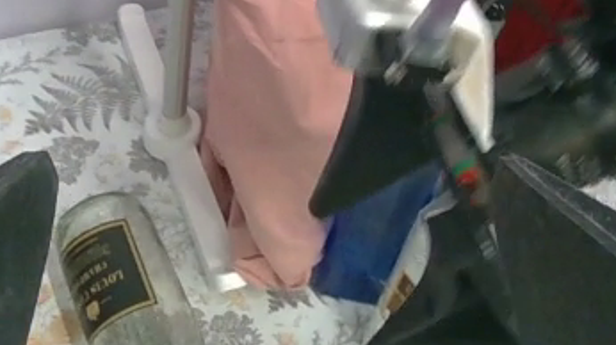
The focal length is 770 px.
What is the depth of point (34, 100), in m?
0.794
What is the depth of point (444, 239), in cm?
25.9
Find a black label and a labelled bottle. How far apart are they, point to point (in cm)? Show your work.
Black label: at (104, 271), depth ≈ 60.7 cm
Labelled bottle: at (141, 326), depth ≈ 61.1 cm
Gap in the image plane ≈ 5.4 cm
Depth gap = 61.1 - 60.7 = 0.4 cm
Distance = √(gap in the image plane² + depth gap²) = √(5.4² + 0.4²) = 5.4 cm
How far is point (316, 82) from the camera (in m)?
0.513
